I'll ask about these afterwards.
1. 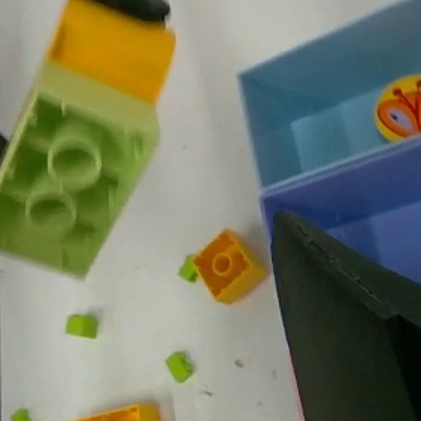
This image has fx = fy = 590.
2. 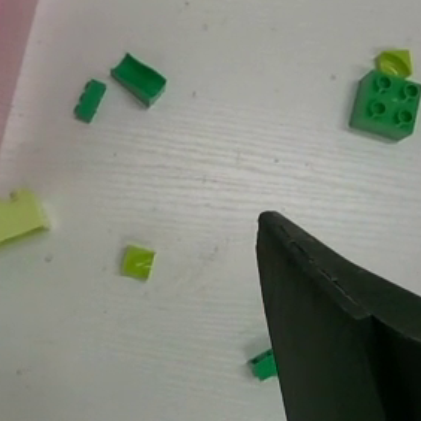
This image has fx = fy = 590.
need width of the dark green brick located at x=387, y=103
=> about 35 millimeters
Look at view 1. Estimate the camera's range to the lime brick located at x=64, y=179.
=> about 145 millimeters
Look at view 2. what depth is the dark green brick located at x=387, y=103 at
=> about 341 millimeters
